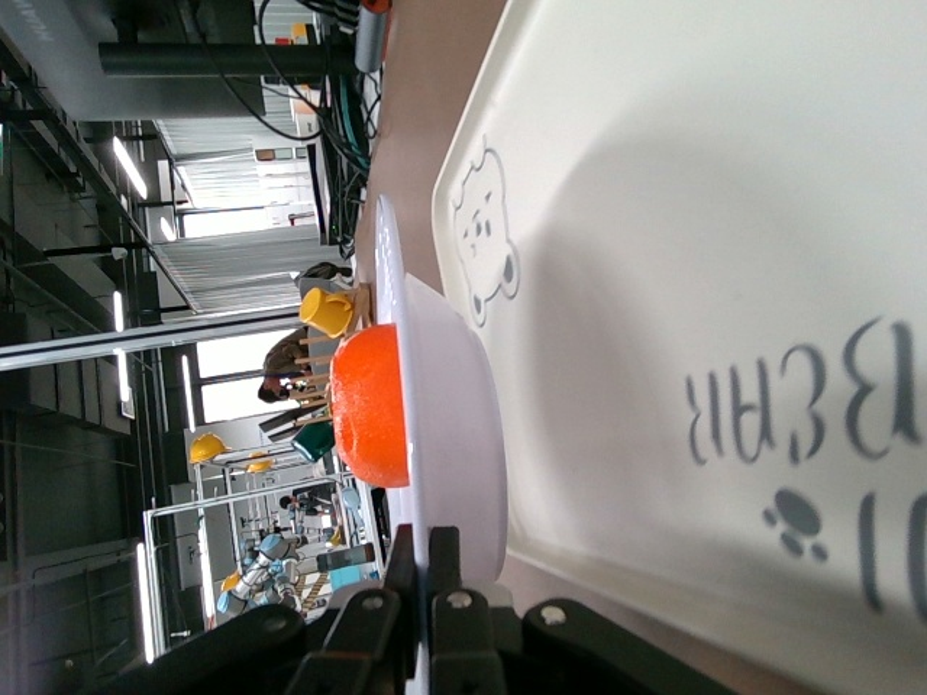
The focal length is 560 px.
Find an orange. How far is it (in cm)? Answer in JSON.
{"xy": [368, 420], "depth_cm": 20.1}
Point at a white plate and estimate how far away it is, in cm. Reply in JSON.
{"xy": [693, 174], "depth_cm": 17.0}
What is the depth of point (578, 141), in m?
0.23
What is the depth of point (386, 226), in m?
0.21
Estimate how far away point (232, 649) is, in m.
0.10
